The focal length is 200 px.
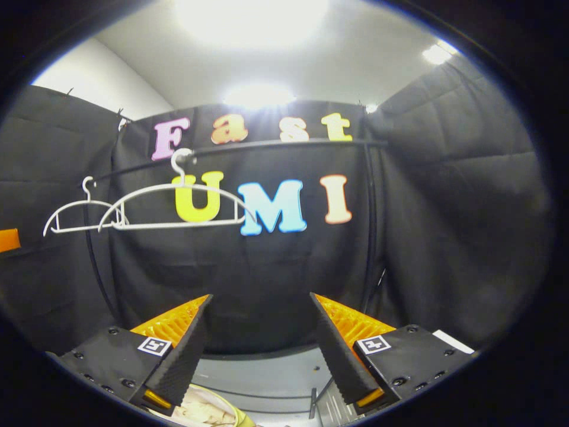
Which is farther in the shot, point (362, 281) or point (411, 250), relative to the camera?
point (362, 281)

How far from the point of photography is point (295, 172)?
3.398ft

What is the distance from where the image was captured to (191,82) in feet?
5.807

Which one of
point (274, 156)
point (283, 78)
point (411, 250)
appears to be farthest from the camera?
point (283, 78)

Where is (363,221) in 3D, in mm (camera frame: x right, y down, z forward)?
(479, 52, 1077)

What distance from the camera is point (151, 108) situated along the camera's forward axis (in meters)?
1.732

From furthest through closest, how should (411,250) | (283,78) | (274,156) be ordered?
(283,78), (274,156), (411,250)

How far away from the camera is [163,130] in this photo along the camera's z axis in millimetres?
934

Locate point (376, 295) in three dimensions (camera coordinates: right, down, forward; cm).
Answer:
(60.9, 58.5, 102.0)

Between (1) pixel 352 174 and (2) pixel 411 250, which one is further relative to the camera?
(1) pixel 352 174

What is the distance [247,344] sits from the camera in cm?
93.2

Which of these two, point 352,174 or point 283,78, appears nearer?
point 352,174

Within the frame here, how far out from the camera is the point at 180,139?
956mm

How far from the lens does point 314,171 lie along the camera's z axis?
1051 mm

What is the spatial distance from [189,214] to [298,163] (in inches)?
27.02

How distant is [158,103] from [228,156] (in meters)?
2.229

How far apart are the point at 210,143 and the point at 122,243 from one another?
0.861 metres

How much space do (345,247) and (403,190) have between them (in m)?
0.496

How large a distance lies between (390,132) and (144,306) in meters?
1.918

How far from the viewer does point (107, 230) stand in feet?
2.469

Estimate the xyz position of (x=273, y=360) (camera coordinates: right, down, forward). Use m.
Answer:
(-0.028, 1.087, 0.883)

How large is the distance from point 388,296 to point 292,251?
66.5 cm

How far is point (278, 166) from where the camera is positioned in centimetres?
102.7
